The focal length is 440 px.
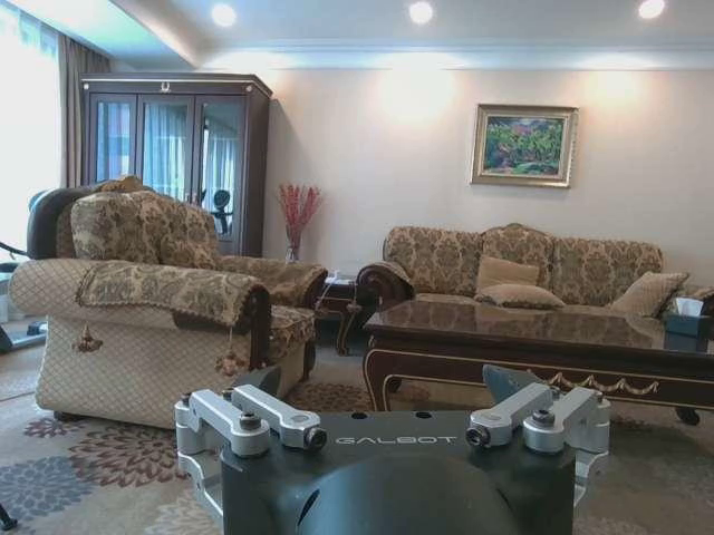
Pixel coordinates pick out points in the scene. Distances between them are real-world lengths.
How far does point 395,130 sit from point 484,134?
0.746 m

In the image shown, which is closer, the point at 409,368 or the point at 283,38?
the point at 409,368

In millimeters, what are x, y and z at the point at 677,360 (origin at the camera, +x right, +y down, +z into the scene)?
(1127, 307, 1535)

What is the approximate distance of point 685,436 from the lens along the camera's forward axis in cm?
206.2

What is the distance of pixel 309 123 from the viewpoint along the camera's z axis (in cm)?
388.1

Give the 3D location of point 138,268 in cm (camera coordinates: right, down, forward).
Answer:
(-80.4, -2.1, 160.2)

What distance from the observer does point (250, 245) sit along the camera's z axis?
3763 mm

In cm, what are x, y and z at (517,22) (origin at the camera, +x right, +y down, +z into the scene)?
(119.5, -189.1, 327.7)

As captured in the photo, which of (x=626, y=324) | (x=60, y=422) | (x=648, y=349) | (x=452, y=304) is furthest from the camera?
(x=452, y=304)

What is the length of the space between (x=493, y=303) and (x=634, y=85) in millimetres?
2210

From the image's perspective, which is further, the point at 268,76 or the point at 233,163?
the point at 268,76

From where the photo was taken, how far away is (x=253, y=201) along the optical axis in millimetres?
3751

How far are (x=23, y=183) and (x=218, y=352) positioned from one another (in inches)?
116.76

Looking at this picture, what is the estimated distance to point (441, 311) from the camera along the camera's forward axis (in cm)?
212.2

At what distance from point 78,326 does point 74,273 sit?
9.92 inches

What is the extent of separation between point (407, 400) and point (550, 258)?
179.0 centimetres

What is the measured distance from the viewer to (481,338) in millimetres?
1612

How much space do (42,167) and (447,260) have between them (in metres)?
3.402

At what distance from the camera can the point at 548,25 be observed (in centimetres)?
328.4

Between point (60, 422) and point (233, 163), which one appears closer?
point (60, 422)

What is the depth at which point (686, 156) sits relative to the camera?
3.412m

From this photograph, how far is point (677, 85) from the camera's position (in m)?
3.402

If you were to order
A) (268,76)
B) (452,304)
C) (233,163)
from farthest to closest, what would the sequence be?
(268,76), (233,163), (452,304)
